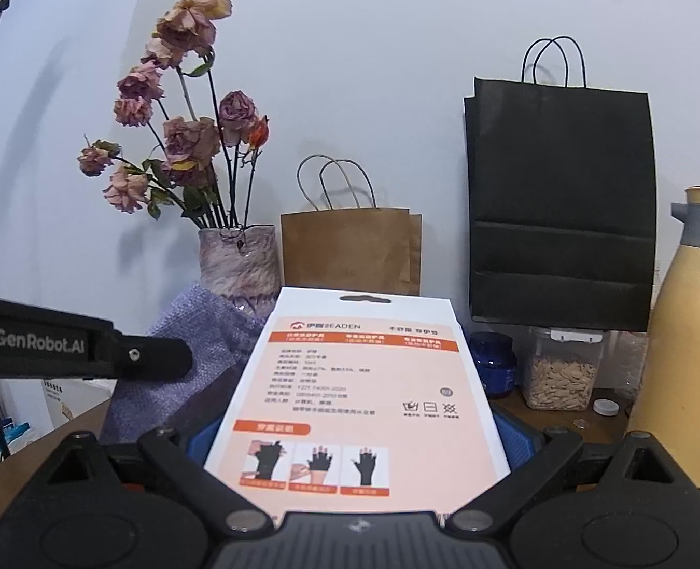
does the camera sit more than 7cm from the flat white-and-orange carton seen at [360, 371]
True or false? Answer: True
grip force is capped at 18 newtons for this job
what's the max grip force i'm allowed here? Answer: 18 newtons
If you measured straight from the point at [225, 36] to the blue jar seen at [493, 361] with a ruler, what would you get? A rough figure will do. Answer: 75cm
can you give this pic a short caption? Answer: gripper at a table with paper bags and flowers
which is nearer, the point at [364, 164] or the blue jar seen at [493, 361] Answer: The blue jar seen at [493, 361]
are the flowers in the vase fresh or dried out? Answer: dried out and wilted
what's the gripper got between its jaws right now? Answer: a flat white and orange package
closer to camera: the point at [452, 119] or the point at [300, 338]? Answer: The point at [300, 338]
